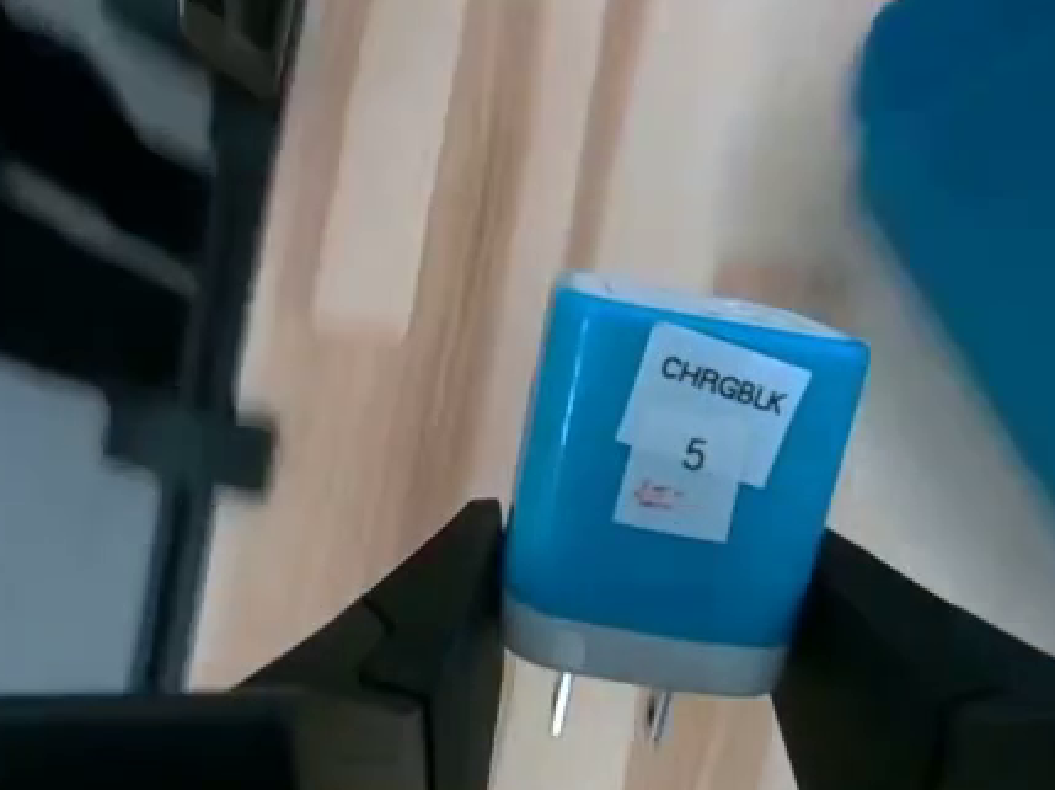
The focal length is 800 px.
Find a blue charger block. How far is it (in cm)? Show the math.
Pixel: (694, 387)
Edge pixels: (521, 460), (822, 520)
Apparent size = √((822 − 521)² + (520 − 460)²) = 307 px
Actual size ≈ 3.1 cm
Distance = focal length × actual size ÷ apparent size = 800 × 3.1 ÷ 307 = 8.1 cm
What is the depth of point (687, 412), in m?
0.076
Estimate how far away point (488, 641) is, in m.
0.082
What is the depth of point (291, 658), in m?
0.065
